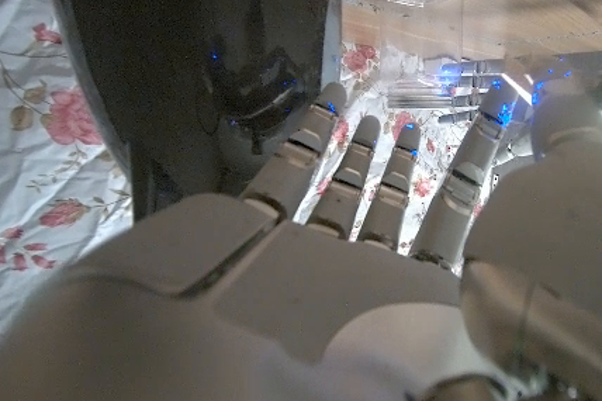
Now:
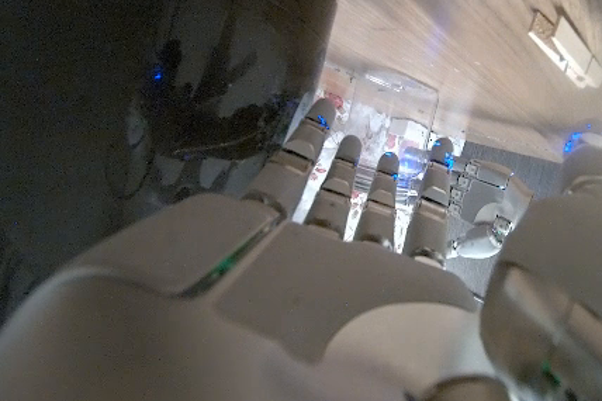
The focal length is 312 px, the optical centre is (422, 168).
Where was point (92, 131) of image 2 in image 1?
[177, 54]
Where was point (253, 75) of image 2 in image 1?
out of view
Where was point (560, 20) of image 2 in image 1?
out of view
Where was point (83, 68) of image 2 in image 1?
out of view
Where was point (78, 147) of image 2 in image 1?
[171, 69]
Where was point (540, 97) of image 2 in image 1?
out of view
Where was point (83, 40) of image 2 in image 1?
out of view
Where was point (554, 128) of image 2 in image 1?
out of view
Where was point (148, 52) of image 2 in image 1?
out of view
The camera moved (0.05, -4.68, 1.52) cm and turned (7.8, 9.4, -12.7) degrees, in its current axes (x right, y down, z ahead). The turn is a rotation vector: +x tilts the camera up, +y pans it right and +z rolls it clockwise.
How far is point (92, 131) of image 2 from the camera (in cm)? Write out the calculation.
In image 1: (177, 54)
Lens distortion: small, but non-square pixels can throw off triangulation
Estimated depth ≈ 12.8 cm
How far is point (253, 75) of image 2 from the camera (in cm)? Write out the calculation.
In image 1: out of view, so can't triangulate
Estimated depth ≈ 15.4 cm
